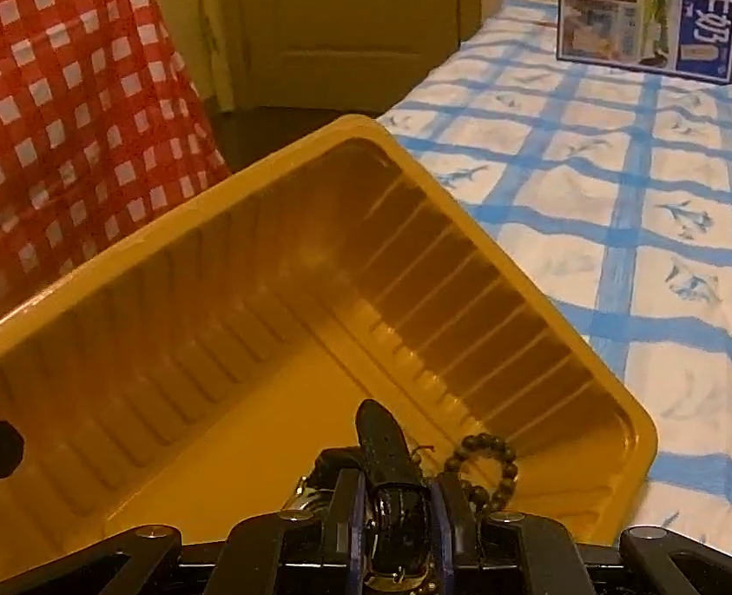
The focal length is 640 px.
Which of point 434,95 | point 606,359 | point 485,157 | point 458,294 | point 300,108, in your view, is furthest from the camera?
point 300,108

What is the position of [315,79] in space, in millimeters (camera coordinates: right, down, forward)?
(-181, -769, 2194)

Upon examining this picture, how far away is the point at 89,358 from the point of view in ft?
0.733

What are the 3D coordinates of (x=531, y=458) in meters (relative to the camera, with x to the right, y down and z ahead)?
(0.084, 0.081, 0.313)

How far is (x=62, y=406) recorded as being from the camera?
220 mm

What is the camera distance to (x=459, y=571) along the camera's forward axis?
85 millimetres

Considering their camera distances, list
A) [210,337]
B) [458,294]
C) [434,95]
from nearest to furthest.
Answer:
1. [210,337]
2. [458,294]
3. [434,95]

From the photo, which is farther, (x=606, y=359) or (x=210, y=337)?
(x=606, y=359)

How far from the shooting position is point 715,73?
33.51 inches

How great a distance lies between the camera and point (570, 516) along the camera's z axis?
0.258 m

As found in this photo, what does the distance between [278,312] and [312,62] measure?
2.037m

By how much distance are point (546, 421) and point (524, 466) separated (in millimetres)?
27

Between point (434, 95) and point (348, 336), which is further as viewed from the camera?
point (434, 95)

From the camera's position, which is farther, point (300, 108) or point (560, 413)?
point (300, 108)

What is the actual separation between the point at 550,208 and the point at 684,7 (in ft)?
1.828

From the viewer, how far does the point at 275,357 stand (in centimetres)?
29.8

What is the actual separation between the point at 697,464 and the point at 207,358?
0.256m

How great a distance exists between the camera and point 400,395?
31.6 cm

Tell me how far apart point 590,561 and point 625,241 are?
1.479ft

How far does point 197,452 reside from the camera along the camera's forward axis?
262 mm

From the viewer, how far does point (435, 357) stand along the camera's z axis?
12.74 inches

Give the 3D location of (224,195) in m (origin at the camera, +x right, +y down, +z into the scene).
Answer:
(-0.057, -0.041, 0.253)

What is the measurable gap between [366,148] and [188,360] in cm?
12.5
